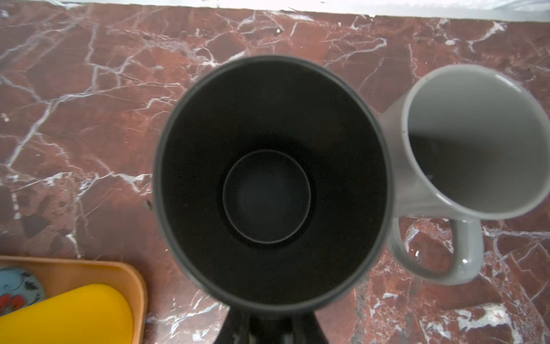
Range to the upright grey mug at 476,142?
roughly 0.130 meters

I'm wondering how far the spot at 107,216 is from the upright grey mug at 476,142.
roughly 0.323 meters

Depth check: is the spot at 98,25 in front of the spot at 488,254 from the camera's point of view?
no

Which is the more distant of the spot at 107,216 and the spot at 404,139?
the spot at 107,216

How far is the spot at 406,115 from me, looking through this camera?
roughly 0.103 meters

